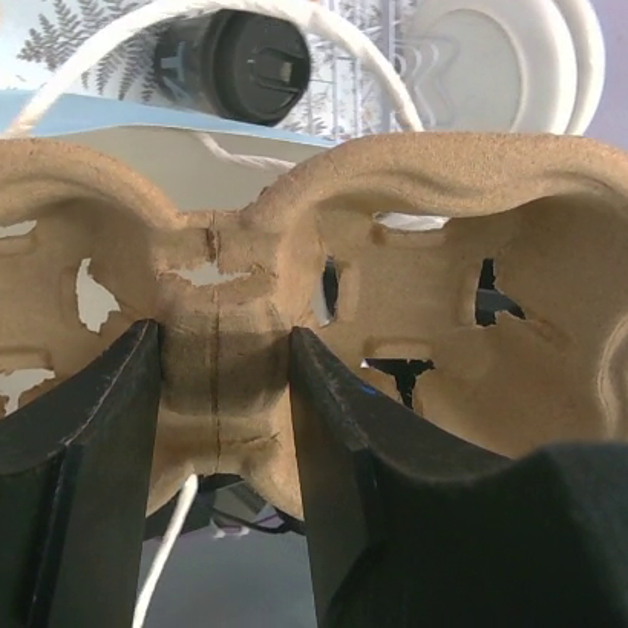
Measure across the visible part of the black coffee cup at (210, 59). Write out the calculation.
True span ≈ 11.9 cm
Edge pixels: (156, 47), (308, 81)
Span in the image = √((308 − 156)² + (81 − 47)²) = 156 px
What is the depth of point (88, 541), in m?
0.075
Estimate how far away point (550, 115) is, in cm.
50.1
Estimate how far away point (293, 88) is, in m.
0.421
